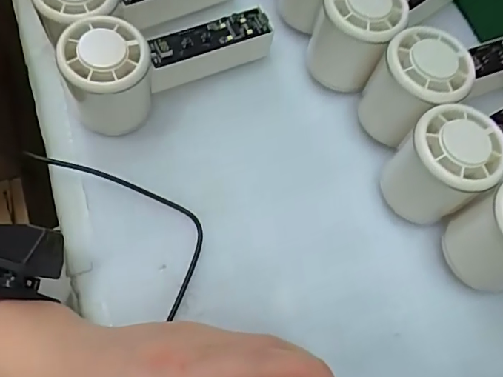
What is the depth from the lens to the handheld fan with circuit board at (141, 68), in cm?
32.7
